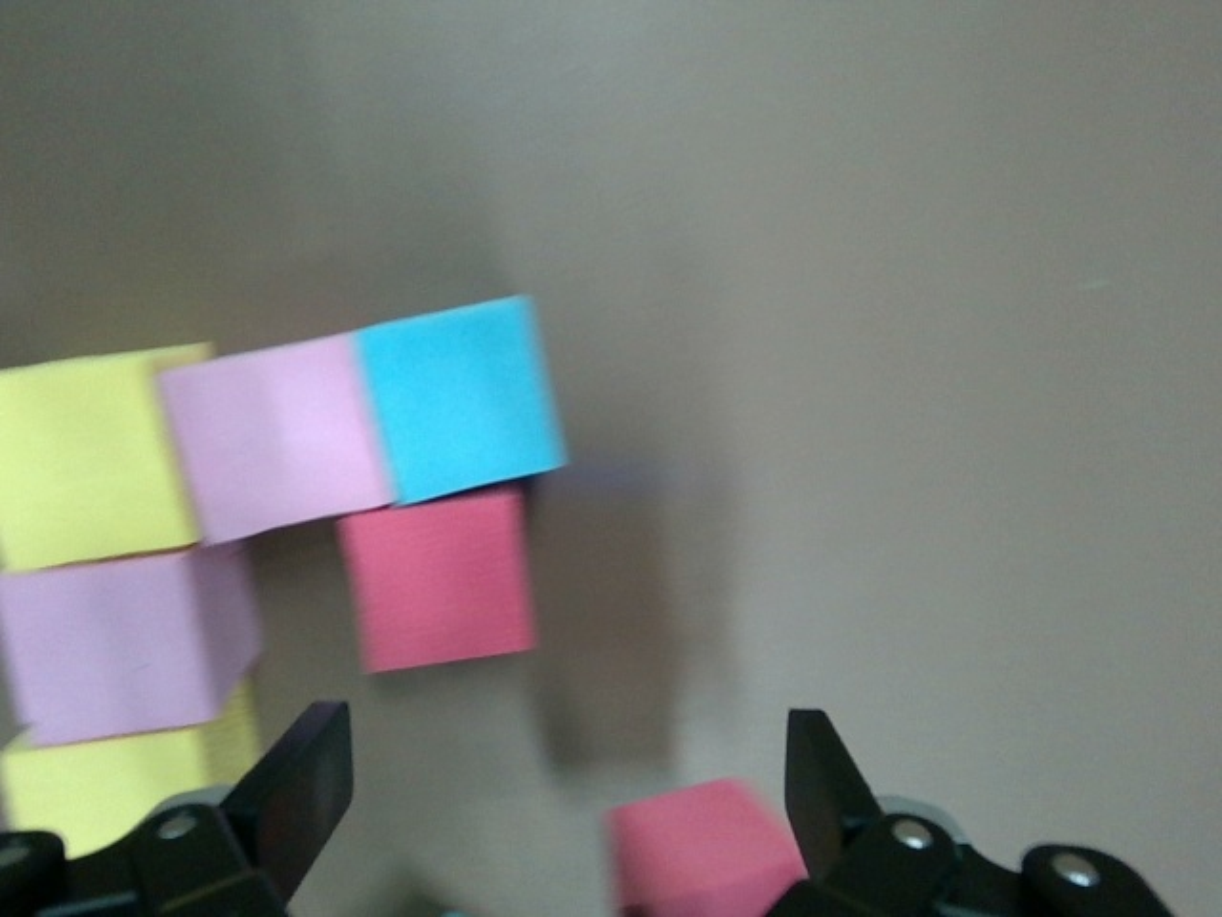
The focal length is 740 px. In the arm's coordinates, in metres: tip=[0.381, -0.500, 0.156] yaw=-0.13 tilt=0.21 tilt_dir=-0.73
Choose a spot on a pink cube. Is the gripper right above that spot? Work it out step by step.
Pink cube: pixel (440, 577)
Where the gripper would land: (526, 533)
Offset right in the picture: about -0.034 m
Offset up in the picture: about 0.003 m
Picture right, in the arm's axes = (cos(yaw), sin(yaw)) = (cos(-0.13), sin(-0.13)) = (0.992, -0.130)
Picture up, in the arm's axes = (-sin(yaw), cos(yaw)) = (0.130, 0.992)
Move = offset right * picture right + offset up * picture up = -0.034 * (0.992, -0.130) + 0.003 * (0.130, 0.992) = (-0.033, 0.007) m
New position = tip + move = (0.381, -0.500) + (-0.033, 0.007) = (0.348, -0.493) m
Length of the move = sqrt((-0.033)^2 + 0.007^2) = 0.034 m
Lined up (within 0.02 m)? 0.034 >= 0.02, so no
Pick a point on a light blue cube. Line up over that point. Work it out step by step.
Light blue cube: pixel (461, 390)
Where the gripper would land: (526, 533)
Offset right in the picture: about -0.022 m
Offset up in the picture: about 0.069 m
Picture right, in the arm's axes = (cos(yaw), sin(yaw)) = (cos(-0.13), sin(-0.13)) = (0.992, -0.130)
Picture up, in the arm's axes = (-sin(yaw), cos(yaw)) = (0.130, 0.992)
Move = offset right * picture right + offset up * picture up = -0.022 * (0.992, -0.130) + 0.069 * (0.130, 0.992) = (-0.013, 0.071) m
New position = tip + move = (0.381, -0.500) + (-0.013, 0.071) = (0.368, -0.429) m
Length of the move = sqrt((-0.013)^2 + 0.071^2) = 0.072 m
Already lined up (within 0.02 m)? 0.072 >= 0.02, so no
